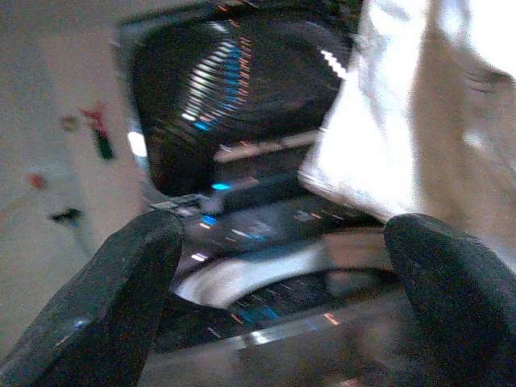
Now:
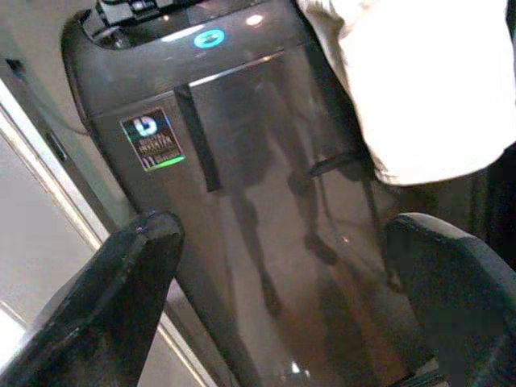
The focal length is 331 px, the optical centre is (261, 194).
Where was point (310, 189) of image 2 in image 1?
out of view
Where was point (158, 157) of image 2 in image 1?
out of view
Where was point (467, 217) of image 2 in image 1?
out of view
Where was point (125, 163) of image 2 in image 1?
out of view
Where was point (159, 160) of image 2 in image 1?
out of view
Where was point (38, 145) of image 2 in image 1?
out of view
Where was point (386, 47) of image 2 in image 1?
out of view
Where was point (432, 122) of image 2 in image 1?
out of view
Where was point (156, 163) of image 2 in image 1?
out of view
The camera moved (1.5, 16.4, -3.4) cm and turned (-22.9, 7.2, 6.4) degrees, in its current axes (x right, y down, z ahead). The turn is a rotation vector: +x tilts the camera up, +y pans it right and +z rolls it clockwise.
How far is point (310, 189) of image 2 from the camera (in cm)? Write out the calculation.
Same point in image 1: out of view, so can't triangulate
Estimated depth ≈ 42.5 cm
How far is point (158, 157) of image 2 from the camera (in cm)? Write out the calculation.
Same point in image 1: out of view, so can't triangulate
Estimated depth ≈ 35.9 cm
